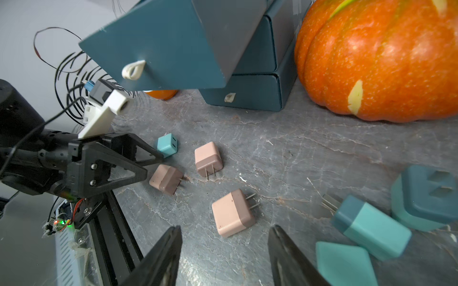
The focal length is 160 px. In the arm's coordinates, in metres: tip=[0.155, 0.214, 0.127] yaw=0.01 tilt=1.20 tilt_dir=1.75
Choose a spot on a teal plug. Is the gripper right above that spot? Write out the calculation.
Teal plug: at (363, 223)
Where the gripper would land: (267, 259)
Gap right in the picture: about 0.093 m
Gap up in the picture: about 0.016 m
Picture right, in the arm's axes = (cos(yaw), sin(yaw)) = (cos(0.01), sin(0.01)) = (1.000, 0.010)
Picture up, in the arm's axes = (-sin(yaw), cos(yaw)) = (-0.010, 1.000)
Move = gap right * picture right + gap up * picture up = 0.093 * (1.000, 0.010) + 0.016 * (-0.010, 1.000) = (0.093, 0.017) m
Target = tip + move = (0.155, 0.214) + (0.093, 0.017) = (0.248, 0.231) m
Length of the move = sqrt(0.093^2 + 0.017^2) = 0.095 m
Lined up (within 0.02 m)? 0.095 >= 0.02, so no
